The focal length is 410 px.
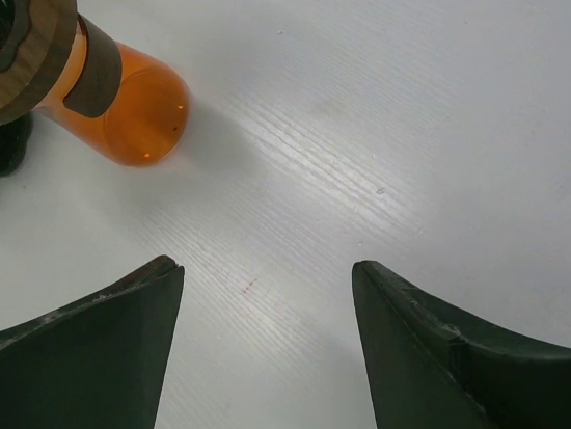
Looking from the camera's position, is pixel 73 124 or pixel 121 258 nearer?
pixel 73 124

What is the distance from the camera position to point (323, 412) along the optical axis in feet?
0.884

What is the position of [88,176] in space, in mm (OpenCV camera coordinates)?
(-170, -33, 346)

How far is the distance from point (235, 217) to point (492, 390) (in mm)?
256

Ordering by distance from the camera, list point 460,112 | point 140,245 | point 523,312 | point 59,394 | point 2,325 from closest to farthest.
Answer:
point 59,394, point 523,312, point 460,112, point 140,245, point 2,325

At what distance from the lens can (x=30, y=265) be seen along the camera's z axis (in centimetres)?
35.3

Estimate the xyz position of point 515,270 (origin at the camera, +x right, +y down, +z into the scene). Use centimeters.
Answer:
(13.9, 3.4, 25.0)

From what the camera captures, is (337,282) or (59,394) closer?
(59,394)

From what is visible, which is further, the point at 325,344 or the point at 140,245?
the point at 140,245

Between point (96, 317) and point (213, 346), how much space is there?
8.79 inches

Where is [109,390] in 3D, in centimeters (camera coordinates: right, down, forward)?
(-3.8, 3.8, 8.5)

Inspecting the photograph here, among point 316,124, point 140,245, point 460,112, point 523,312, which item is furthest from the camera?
point 140,245

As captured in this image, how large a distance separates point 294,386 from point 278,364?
0.018m

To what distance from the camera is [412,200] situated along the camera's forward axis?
271 millimetres

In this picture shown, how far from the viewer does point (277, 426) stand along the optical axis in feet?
0.907

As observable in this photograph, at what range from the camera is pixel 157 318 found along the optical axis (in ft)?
0.394

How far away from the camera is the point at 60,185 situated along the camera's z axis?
0.353 m

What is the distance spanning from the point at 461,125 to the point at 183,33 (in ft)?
0.757

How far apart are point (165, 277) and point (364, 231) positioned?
0.174 metres

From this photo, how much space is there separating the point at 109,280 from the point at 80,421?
27.7cm

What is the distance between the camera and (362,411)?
263 millimetres

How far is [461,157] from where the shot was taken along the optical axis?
26.6cm

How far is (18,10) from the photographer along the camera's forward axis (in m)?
0.196
